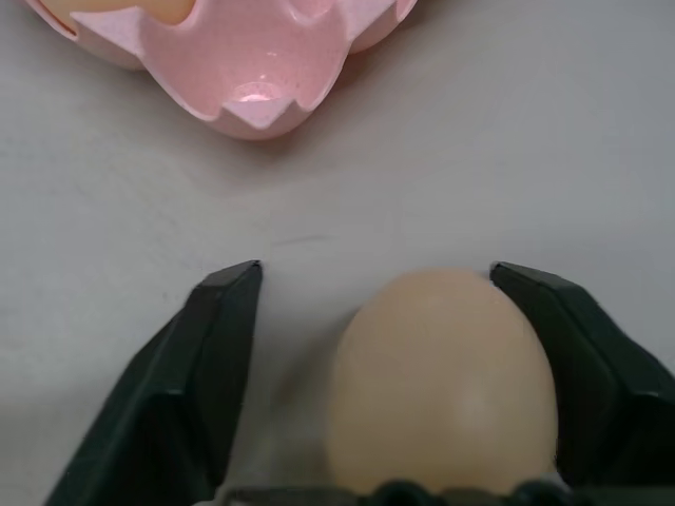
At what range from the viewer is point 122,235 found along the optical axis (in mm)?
103

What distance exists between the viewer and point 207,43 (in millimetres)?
109

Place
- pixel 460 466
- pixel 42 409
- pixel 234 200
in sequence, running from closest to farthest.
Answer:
1. pixel 460 466
2. pixel 42 409
3. pixel 234 200

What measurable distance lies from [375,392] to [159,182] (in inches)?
3.16

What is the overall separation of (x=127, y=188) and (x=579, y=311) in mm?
108

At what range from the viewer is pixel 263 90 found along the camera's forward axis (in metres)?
0.116

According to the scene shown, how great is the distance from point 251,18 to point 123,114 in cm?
4.6

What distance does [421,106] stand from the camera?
0.134 meters

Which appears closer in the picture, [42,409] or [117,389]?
[117,389]

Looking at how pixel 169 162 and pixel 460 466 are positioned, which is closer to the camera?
pixel 460 466

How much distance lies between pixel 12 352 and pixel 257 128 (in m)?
0.071

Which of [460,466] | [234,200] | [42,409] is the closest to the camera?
[460,466]

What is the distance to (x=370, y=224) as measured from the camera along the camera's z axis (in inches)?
4.40

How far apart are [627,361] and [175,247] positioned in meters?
0.095

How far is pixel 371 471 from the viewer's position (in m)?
0.065

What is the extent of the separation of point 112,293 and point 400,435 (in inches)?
2.83

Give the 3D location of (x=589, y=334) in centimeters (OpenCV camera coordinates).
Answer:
(4.2, 1.3, 6.9)

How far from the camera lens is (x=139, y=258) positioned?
10.0 centimetres

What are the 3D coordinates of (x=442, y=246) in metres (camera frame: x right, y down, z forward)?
(0.028, -0.002, 0.111)

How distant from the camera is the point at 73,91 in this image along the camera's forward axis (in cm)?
12.0

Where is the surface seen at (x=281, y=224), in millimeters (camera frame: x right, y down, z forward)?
(-15, -8, 109)

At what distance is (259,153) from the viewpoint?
11.8 centimetres

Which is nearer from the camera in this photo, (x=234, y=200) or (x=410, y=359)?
(x=410, y=359)
